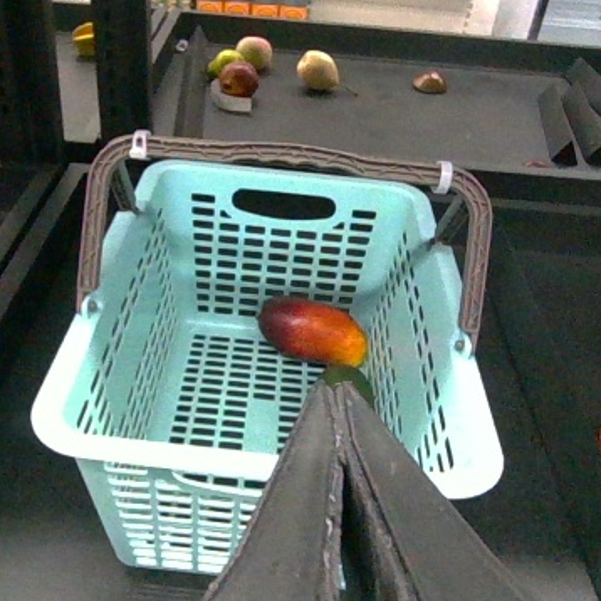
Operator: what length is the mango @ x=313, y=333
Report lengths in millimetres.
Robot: 118 millimetres
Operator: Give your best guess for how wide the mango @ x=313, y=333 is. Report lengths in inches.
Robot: 2.5 inches
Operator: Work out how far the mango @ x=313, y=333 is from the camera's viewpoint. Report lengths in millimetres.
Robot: 701 millimetres
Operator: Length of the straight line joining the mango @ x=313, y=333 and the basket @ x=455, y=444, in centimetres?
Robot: 27.6 centimetres
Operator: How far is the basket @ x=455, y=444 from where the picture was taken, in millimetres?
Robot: 440 millimetres
